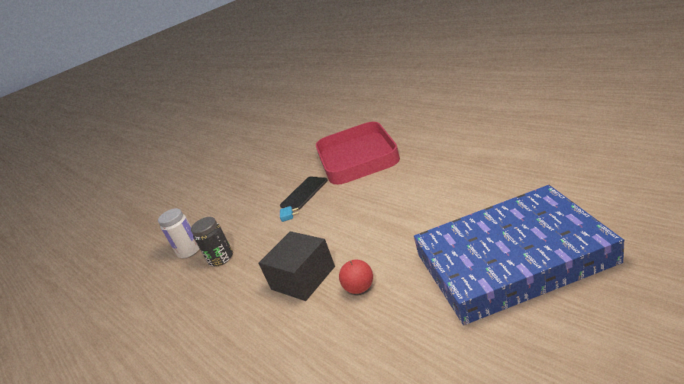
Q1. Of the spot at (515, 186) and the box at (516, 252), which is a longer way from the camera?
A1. the spot at (515, 186)

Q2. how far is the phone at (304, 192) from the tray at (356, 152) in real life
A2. about 223 mm

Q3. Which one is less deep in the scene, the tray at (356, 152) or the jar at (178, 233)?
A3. the jar

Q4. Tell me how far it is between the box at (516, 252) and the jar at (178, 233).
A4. about 747 mm

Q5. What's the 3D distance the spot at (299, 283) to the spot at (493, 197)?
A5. about 456 mm

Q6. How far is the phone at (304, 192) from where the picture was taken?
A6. about 1240 mm

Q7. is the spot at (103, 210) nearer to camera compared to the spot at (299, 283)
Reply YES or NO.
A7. NO

